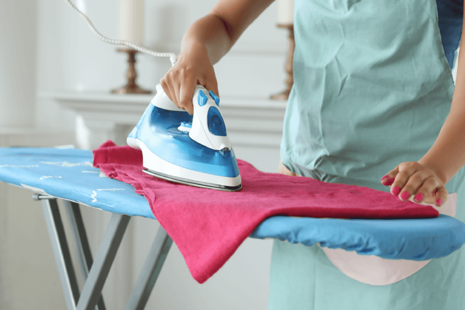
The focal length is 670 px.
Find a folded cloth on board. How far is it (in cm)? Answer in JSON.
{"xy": [242, 210], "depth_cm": 102.0}
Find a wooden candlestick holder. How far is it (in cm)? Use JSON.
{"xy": [288, 63], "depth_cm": 210.6}
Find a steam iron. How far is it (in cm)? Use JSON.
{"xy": [187, 142], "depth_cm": 129.2}
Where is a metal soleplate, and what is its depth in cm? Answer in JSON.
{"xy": [193, 181], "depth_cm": 124.5}
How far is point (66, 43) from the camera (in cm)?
259.9
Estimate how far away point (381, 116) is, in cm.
129.4
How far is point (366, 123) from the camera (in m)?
1.308
